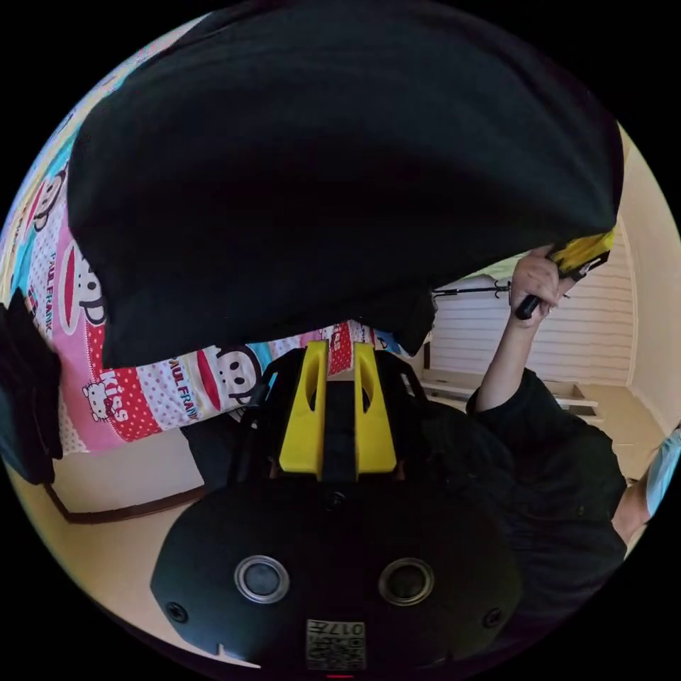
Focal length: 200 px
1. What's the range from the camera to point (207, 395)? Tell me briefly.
Looks like 13.5 in.
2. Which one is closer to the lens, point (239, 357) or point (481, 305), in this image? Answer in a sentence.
Point (239, 357) is the nearer one.
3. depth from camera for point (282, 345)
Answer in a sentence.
I'd say 18.1 in.
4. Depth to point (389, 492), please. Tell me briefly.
1.9 in or so.
